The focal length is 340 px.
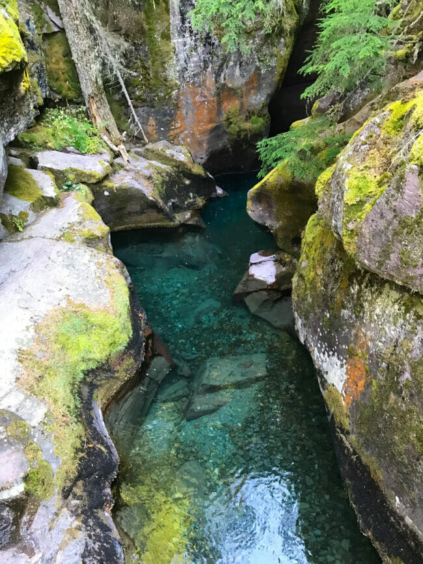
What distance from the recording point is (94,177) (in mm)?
10195

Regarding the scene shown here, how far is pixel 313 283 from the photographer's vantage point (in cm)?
570

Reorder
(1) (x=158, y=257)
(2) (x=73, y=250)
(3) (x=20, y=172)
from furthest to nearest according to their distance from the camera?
1. (1) (x=158, y=257)
2. (3) (x=20, y=172)
3. (2) (x=73, y=250)

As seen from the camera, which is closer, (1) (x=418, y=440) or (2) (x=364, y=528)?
(1) (x=418, y=440)

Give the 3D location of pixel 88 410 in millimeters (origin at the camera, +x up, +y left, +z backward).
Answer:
(-1842, 1754, -4797)

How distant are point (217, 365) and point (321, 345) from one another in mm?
2100

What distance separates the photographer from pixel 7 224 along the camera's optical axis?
712 cm

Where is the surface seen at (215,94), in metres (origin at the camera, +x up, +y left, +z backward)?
(8.12, -0.16, -14.54)

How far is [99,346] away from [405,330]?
436cm

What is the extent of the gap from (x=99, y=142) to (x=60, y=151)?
1.86 meters

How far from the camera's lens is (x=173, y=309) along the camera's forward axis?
8.38m

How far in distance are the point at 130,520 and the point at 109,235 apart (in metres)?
5.50

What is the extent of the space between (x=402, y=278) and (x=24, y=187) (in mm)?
8385

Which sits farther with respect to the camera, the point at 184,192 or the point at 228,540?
the point at 184,192

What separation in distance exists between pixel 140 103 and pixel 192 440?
43.6 ft

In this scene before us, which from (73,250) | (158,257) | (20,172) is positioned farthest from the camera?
(158,257)

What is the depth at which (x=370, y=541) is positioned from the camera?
4.11 meters

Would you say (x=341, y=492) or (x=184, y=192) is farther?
(x=184, y=192)

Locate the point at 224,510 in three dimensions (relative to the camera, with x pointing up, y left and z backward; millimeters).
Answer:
(-3090, -180, -4539)

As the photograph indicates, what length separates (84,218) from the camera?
7.79 metres

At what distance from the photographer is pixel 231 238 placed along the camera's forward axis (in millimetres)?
11719

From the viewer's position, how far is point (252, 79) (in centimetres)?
1480

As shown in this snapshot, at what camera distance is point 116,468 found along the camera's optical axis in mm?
4641
